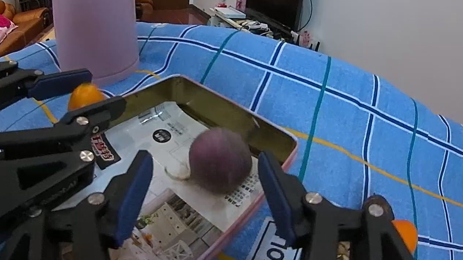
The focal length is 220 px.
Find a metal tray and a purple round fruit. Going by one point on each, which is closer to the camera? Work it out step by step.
Metal tray: pixel (275, 135), depth ≈ 18.5 cm
Purple round fruit: pixel (220, 164), depth ≈ 14.7 cm
Depths: 14.7 < 18.5
Closer: purple round fruit
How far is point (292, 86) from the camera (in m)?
0.277
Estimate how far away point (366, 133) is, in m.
0.225
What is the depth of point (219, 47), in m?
0.327
